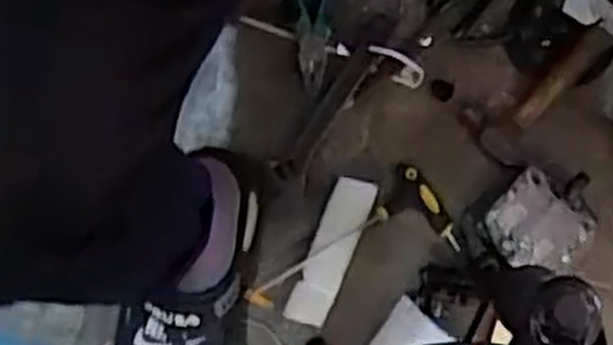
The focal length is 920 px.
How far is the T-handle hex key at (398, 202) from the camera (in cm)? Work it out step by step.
Endpoints: (244, 298), (458, 237)
Real size: about 22.0 cm
Apparent size = sqrt((458 - 244)^2 + (298 - 237)^2) = 223 px
Depth = focal length * real size / apparent size = 920 * 22.0 / 223 = 90.8 cm
